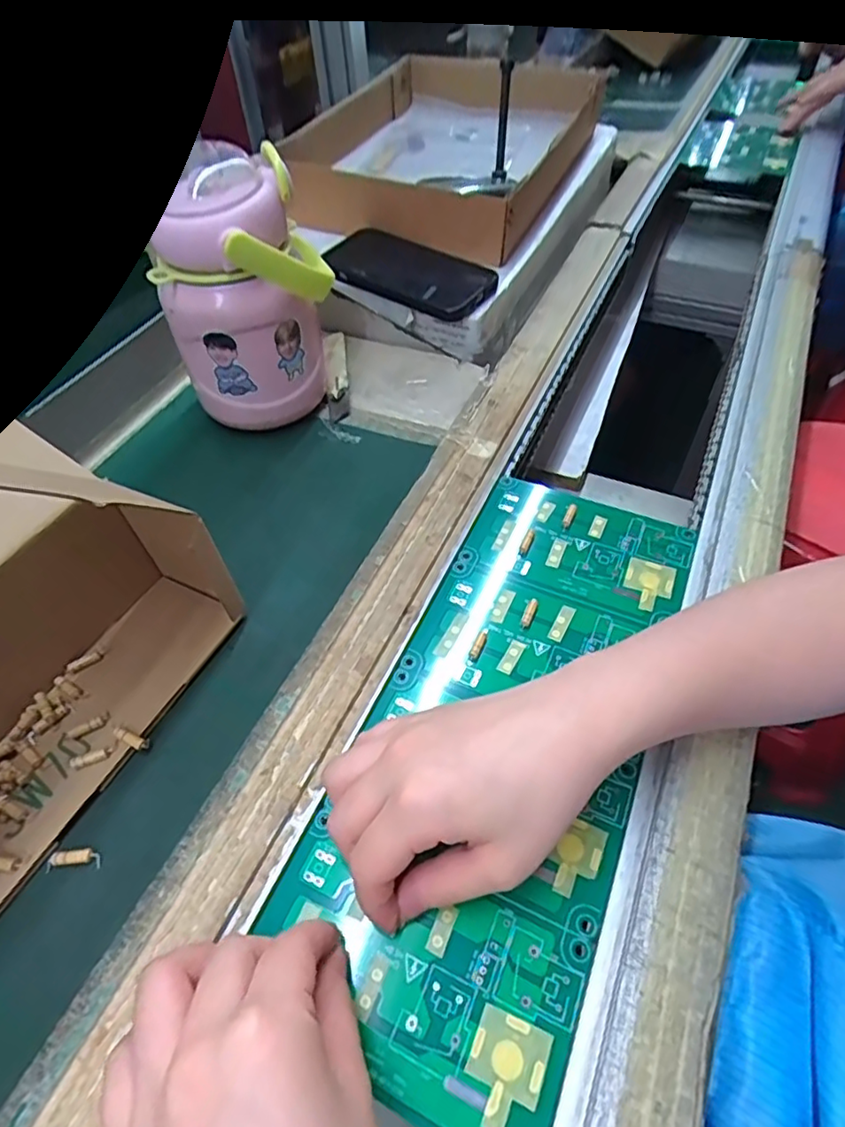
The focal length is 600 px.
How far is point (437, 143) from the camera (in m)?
0.595
